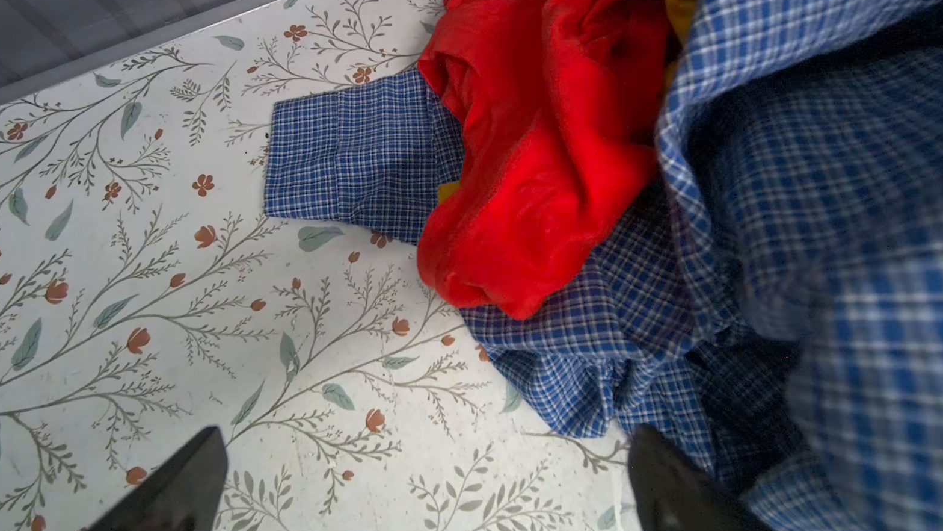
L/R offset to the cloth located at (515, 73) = right 55mm
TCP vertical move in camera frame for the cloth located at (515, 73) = up
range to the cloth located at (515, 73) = 232mm
